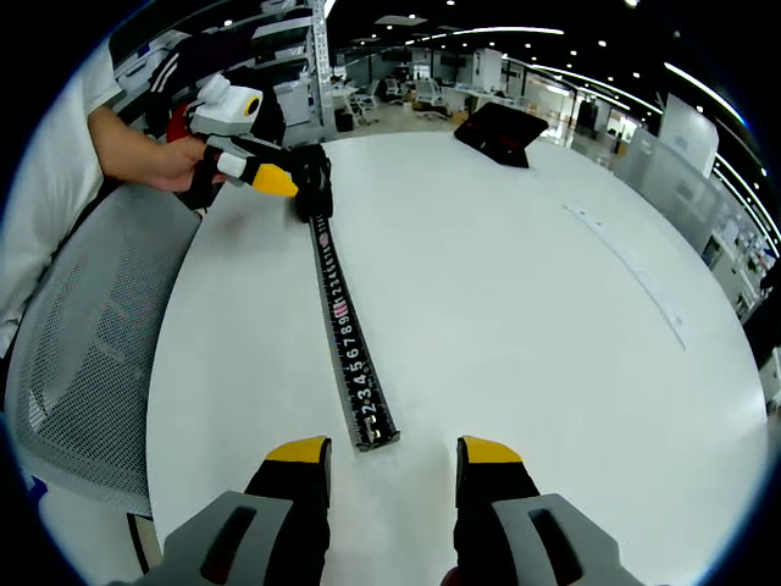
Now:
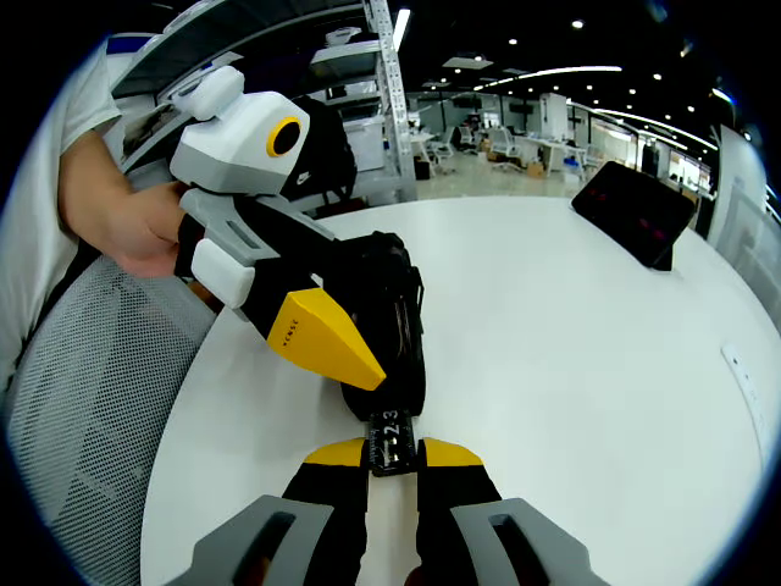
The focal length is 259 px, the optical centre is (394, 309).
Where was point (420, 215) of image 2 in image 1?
[337, 149]
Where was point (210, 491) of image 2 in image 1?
[219, 283]
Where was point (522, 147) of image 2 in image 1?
[449, 96]
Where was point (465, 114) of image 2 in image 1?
[393, 66]
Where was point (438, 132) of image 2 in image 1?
[364, 85]
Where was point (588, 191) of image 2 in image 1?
[466, 123]
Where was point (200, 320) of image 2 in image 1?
[191, 225]
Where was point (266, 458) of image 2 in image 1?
[255, 254]
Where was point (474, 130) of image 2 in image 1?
[401, 81]
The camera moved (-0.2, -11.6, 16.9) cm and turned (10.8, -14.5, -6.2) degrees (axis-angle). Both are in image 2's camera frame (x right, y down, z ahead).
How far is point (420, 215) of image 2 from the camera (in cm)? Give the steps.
Match in image 1: (337, 149)
Lens distortion: too large to triangulate
Estimated depth ≈ 41.0 cm
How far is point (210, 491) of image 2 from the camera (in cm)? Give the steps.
Match in image 1: (219, 283)
Lens distortion: too large to triangulate
Estimated depth ≈ 10.4 cm
